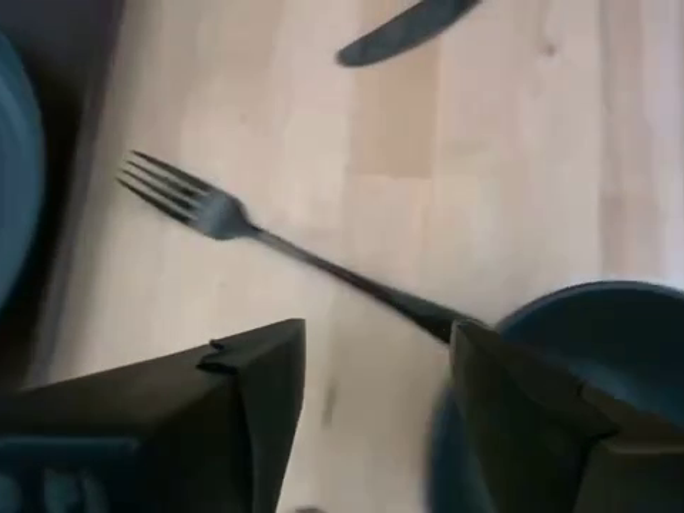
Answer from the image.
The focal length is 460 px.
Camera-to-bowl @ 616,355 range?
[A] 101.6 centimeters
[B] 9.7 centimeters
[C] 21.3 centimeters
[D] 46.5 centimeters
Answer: C
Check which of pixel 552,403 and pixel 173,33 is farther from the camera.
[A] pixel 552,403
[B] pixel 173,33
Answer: B
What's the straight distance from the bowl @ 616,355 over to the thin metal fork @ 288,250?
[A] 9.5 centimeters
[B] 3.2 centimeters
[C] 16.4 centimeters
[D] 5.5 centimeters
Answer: C
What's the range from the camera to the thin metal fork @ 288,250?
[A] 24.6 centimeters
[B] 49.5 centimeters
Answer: A
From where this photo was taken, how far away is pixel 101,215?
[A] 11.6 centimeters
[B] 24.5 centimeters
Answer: B
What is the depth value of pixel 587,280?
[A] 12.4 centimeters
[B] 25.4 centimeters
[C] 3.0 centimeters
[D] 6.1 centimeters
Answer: B
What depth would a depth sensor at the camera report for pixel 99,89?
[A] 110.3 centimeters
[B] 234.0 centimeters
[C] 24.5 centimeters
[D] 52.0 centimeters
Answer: C
